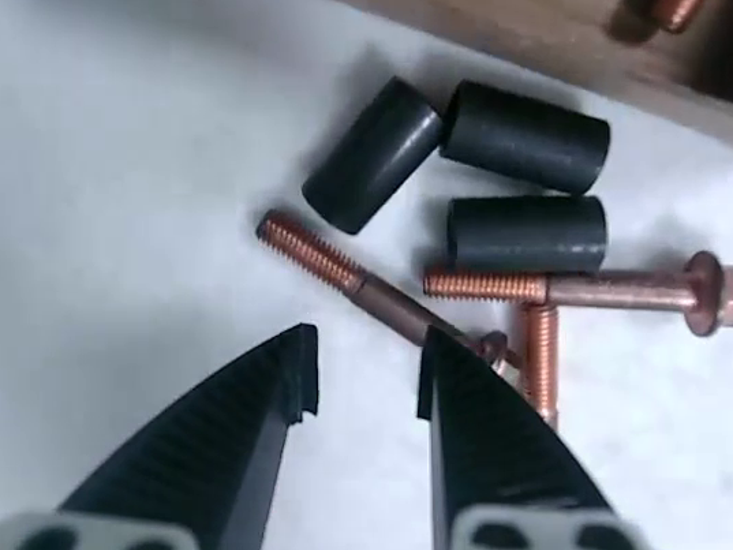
The spot at pixel (145, 103) and the spot at pixel (239, 406): which is further from the camera?
The spot at pixel (145, 103).
What's the range from the camera to the spot at pixel (724, 109)? Report lengths in cm.
Approximately 9.9 centimeters.
Tell me if the spot at pixel (193, 135) is beyond 30 centimeters from the camera.
No.
What depth would a depth sensor at the camera report for the spot at pixel (635, 373)? Report lengths in cm.
Approximately 16.8 centimeters.
